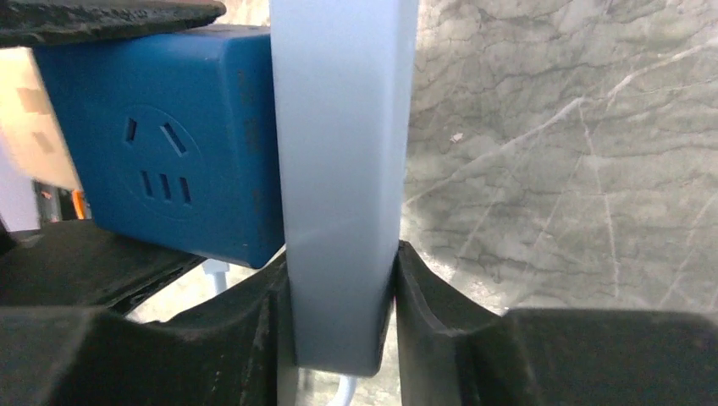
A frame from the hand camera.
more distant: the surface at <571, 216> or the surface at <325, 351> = surface at <571, 216>
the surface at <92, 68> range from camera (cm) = 8.4
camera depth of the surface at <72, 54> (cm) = 8.4
